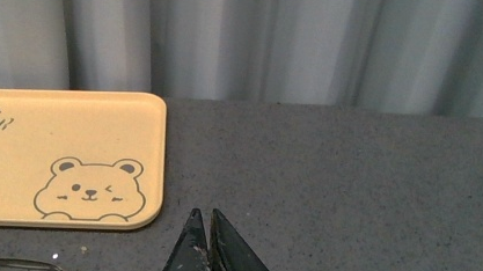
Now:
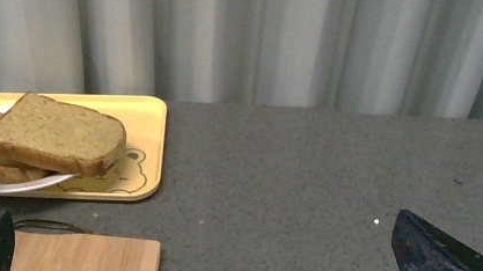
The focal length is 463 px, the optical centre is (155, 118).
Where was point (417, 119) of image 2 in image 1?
[454, 120]
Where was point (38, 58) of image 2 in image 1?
[15, 49]
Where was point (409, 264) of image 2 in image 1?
on the gripper
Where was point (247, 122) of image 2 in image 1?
[260, 124]
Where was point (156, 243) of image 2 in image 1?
out of view
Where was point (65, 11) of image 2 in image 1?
out of view
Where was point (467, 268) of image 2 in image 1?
on the gripper
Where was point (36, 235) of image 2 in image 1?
out of view
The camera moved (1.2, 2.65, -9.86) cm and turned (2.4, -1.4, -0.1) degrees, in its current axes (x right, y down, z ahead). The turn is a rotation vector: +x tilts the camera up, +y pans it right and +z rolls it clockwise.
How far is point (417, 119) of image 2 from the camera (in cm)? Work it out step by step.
Match in image 1: (454, 120)
Lens distortion: small
Corrected for the turn = (454, 120) rotated by (-2.4, 1.4, 0.1) degrees = (471, 140)
Parallax in x = 471 - 417 = 54 px
Pixels from centre = 471 - 155 = 316 px
Depth = (focal length * move right - pixels from centre * move ahead) / parallax = (463 * 1.2 - 316 * (-9.86)) / 54 = (555.6 - (-3115.76)) / 54 = 3671.36 / 54 = 68.0 cm
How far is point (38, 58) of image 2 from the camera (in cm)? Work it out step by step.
Match in image 1: (15, 49)
Lens distortion: small
Corrected for the turn = (15, 49) rotated by (-2.4, 1.4, 0.1) degrees = (28, 69)
Parallax in y = 69 - 58 = 11 px
Pixels from centre = 69 - 118 = -49 px
Depth = (focal length * move down - pixels from centre * move ahead) / parallax = (463 * 2.65 - (-49) * (-9.86)) / 11 = (1226.95 - 483.14) / 11 = 743.81 / 11 = 67.6 cm
